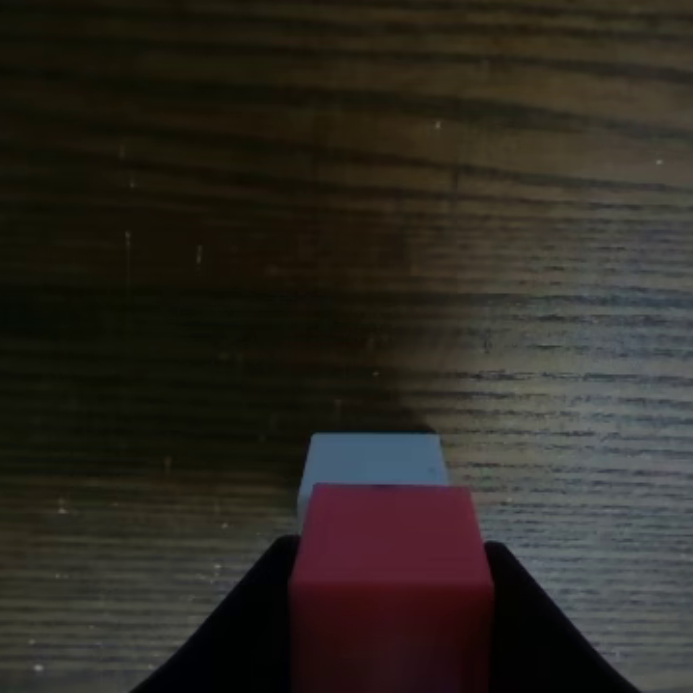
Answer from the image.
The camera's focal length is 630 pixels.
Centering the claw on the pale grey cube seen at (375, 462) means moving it 0.3cm to the left and 0.5cm up.
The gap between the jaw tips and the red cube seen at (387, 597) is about 2.3cm.
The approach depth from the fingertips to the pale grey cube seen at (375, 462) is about 2.3cm.
